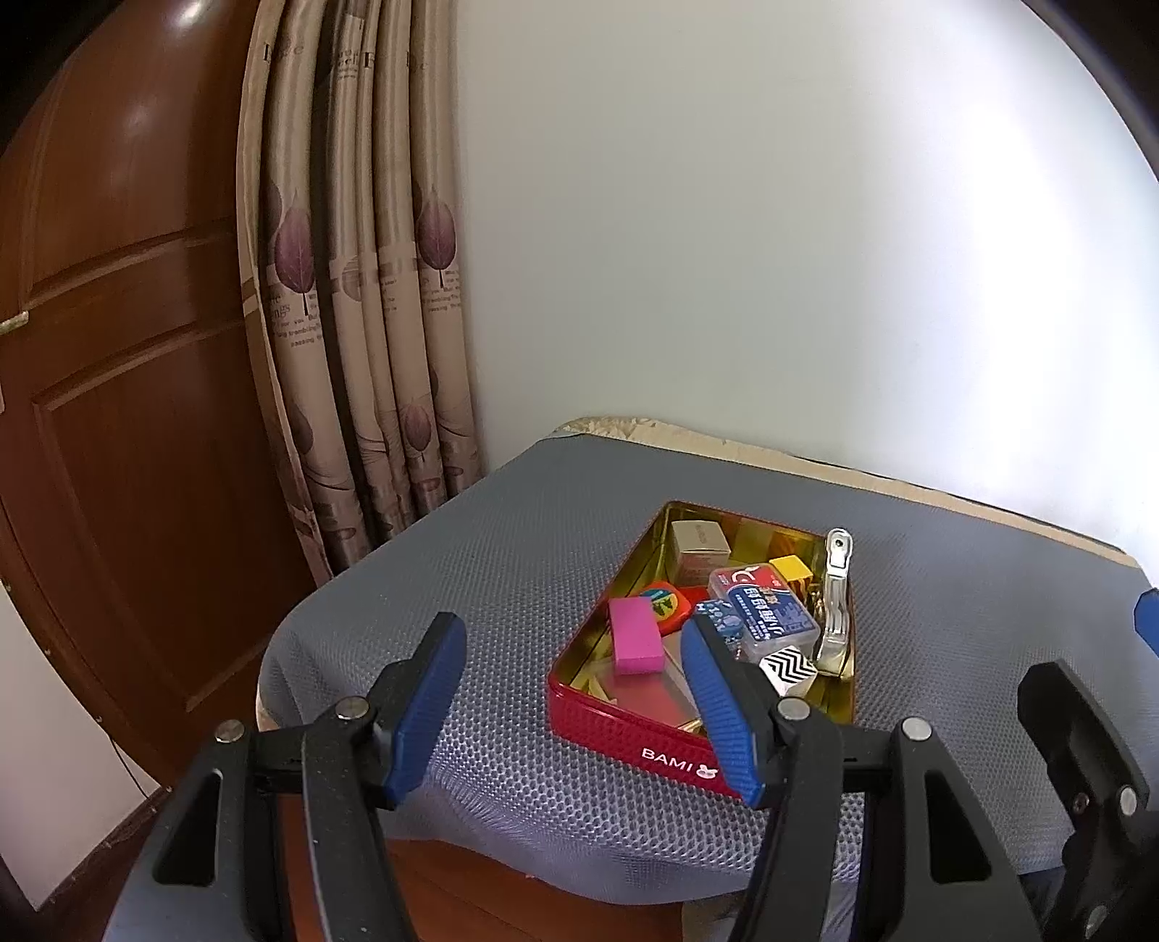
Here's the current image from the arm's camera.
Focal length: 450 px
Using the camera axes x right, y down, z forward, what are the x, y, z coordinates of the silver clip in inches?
(8.9, 1.5, 12.9)
